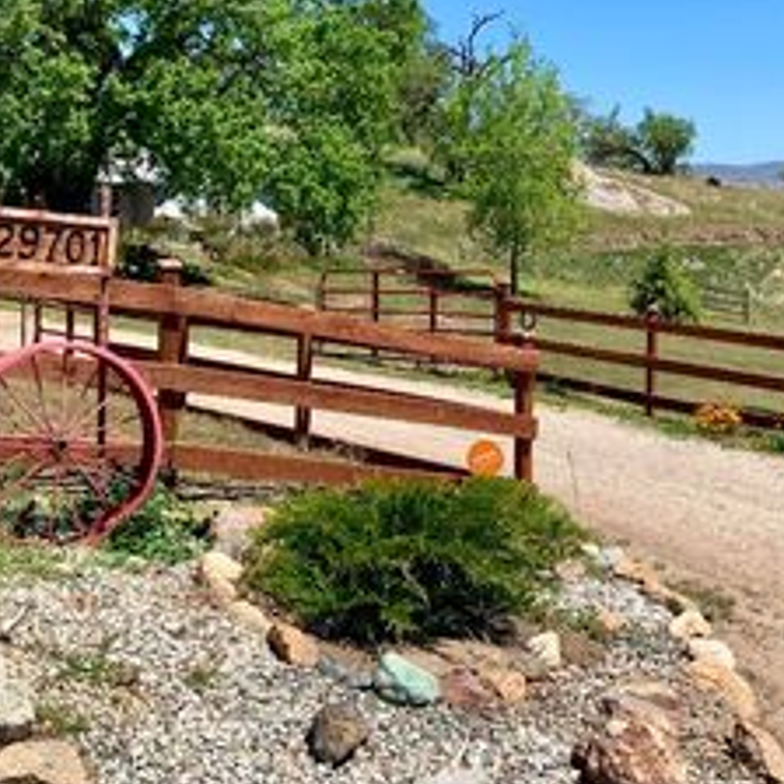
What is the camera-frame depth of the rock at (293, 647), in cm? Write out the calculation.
Edge pixels: (267, 633), (319, 658)
True size across the line of sight ≈ 23.8 cm
Size in the image = √((319 − 267)² + (658 − 633)²) = 58 px
Focal length ≈ 1410 px
Distance = focal length × true size ÷ size in the image = 1410 × 23.8 ÷ 58 = 578.6 cm
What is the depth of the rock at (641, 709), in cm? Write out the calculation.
Edge pixels: (603, 695), (681, 723)
True size across the line of sight ≈ 36.2 cm
Size in the image = √((681 − 603)² + (723 − 695)²) = 83 px
Distance = focal length × true size ÷ size in the image = 1410 × 36.2 ÷ 83 = 615.0 cm
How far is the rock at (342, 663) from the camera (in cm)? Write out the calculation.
Edge pixels: (317, 661), (373, 673)
True size across the line of sight ≈ 23.7 cm
Size in the image = √((373 − 317)² + (673 − 661)²) = 57 px
Distance = focal length × true size ÷ size in the image = 1410 × 23.7 ÷ 57 = 586.3 cm
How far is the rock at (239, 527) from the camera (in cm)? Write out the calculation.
Edge pixels: (254, 504), (228, 555)
True size across the line of sight ≈ 30.2 cm
Size in the image = √((254 − 228)² + (555 − 504)²) = 57 px
Distance = focal length × true size ÷ size in the image = 1410 × 30.2 ÷ 57 = 747.1 cm
